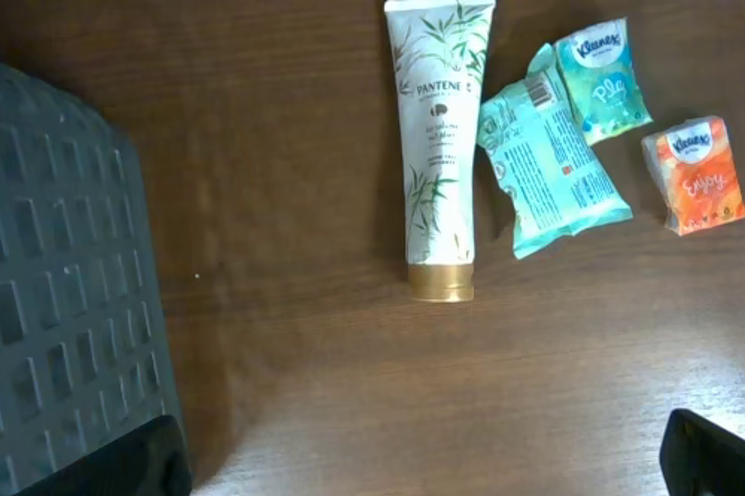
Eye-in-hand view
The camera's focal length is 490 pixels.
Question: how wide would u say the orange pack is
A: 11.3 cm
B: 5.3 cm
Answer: B: 5.3 cm

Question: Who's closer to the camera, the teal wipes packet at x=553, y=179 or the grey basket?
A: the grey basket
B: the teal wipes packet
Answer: A: the grey basket

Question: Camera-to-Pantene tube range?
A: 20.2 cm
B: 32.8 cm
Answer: B: 32.8 cm

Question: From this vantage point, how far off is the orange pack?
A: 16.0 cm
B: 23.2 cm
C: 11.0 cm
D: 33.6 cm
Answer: D: 33.6 cm

